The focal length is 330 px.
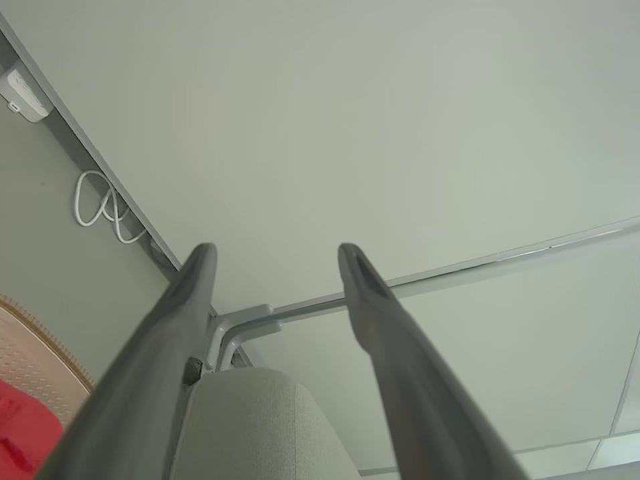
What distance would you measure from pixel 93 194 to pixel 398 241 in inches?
28.47

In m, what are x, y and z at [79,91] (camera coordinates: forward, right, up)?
(0.554, -0.451, 0.282)

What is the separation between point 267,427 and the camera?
0.58 metres

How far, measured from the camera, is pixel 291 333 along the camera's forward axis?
3.316 ft

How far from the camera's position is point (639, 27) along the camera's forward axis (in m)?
0.57

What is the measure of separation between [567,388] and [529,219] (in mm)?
866

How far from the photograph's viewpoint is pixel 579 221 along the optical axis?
0.81 m

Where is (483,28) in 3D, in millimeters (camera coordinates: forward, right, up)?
(558, 280, 362)

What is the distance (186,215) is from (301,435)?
515mm

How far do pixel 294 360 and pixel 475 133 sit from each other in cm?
84.4

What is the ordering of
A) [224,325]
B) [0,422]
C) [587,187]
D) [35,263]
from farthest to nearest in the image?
[224,325] → [587,187] → [35,263] → [0,422]

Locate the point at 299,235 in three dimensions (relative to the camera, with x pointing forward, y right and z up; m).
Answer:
(0.789, -0.049, 0.013)

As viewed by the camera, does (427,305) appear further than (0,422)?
Yes

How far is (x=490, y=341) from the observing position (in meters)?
1.07

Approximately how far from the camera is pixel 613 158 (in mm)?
722

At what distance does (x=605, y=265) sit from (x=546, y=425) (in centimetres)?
93.7

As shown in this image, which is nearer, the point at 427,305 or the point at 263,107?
the point at 263,107

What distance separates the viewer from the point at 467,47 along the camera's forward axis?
0.57 metres

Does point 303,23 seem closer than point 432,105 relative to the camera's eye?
Yes

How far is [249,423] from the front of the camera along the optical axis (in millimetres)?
586

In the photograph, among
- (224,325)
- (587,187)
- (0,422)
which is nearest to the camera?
(0,422)

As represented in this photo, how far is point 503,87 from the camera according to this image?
62.0 cm

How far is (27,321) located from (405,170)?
2.235ft
